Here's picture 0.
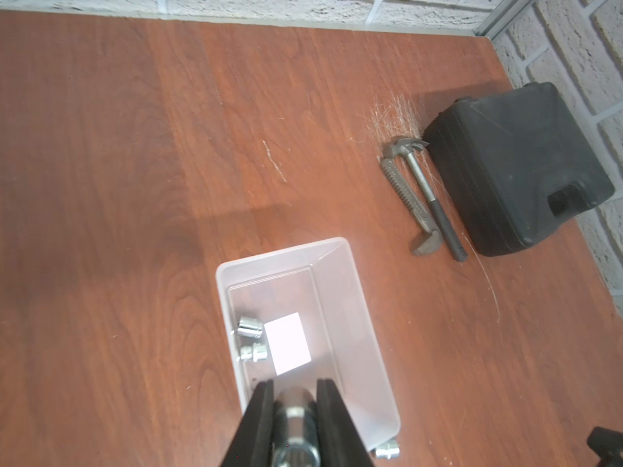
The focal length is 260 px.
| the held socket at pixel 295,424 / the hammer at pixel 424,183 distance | 35 cm |
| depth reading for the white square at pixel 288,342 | 25 cm |
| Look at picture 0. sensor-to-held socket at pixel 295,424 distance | 7 cm |
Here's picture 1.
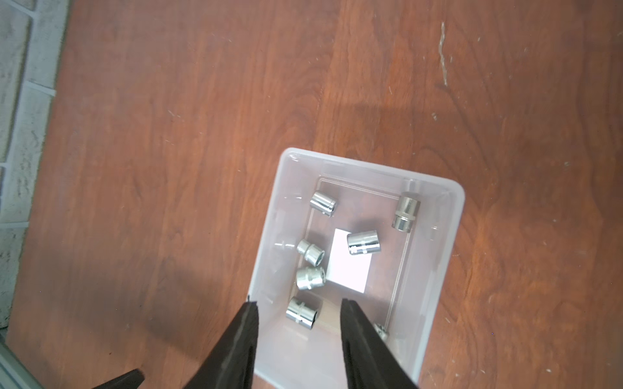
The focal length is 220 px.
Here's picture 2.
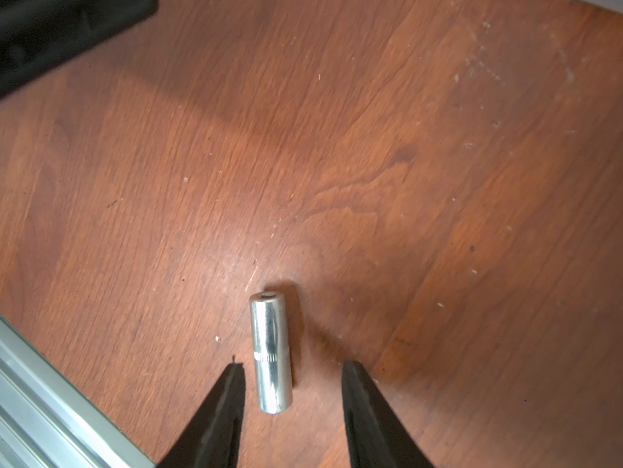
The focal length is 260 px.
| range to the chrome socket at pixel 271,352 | 12 cm |
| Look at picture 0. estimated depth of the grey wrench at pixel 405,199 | 35 cm |
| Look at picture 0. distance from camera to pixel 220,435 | 22 cm |
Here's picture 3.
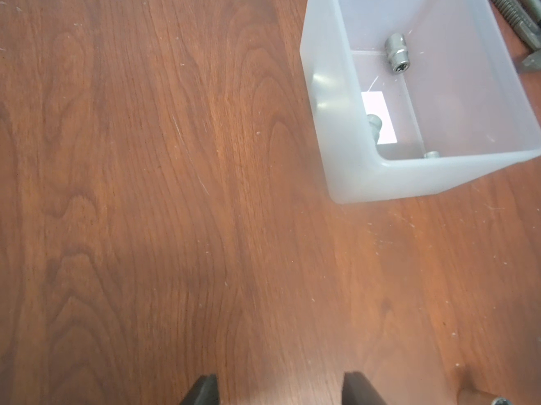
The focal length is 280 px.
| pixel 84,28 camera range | 21 cm |
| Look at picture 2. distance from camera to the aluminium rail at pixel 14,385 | 18 cm |
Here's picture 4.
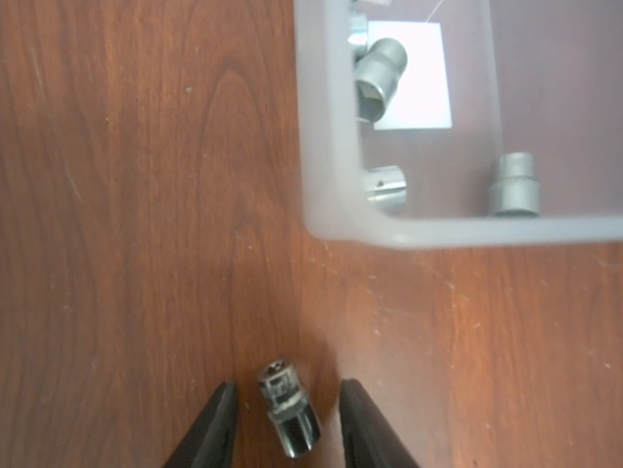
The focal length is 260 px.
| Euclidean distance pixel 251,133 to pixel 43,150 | 8 cm |
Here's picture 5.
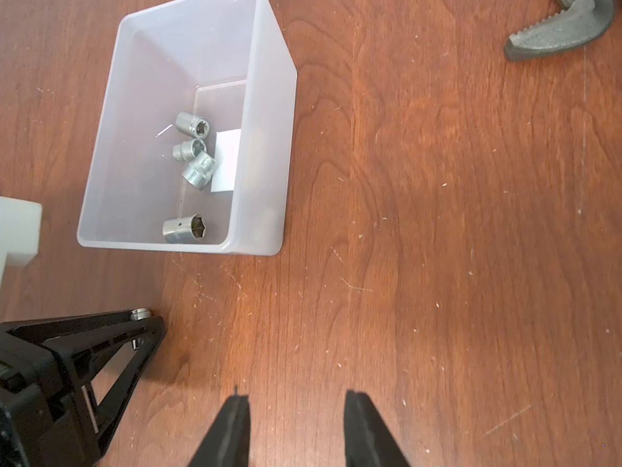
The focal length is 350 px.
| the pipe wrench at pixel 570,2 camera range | 19 cm |
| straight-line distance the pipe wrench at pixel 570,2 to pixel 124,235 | 29 cm |
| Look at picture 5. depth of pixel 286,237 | 23 cm |
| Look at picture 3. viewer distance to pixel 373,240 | 20 cm |
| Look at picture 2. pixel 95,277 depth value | 16 cm |
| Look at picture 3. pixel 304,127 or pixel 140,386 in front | pixel 140,386 |
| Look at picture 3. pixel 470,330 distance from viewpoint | 19 cm |
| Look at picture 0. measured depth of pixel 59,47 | 27 cm |
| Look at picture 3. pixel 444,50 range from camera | 20 cm |
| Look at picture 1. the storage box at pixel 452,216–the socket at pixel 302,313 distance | 14 cm |
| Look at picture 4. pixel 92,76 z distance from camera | 10 cm |
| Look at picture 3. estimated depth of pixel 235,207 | 19 cm |
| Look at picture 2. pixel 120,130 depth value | 15 cm |
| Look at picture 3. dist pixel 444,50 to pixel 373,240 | 14 cm |
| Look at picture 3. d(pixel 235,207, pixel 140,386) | 11 cm |
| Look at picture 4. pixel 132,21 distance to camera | 10 cm |
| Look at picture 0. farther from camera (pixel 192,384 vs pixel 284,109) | pixel 284,109 |
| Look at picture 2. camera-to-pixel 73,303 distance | 16 cm |
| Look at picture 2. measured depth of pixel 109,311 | 15 cm |
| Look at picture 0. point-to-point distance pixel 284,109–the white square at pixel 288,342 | 26 cm |
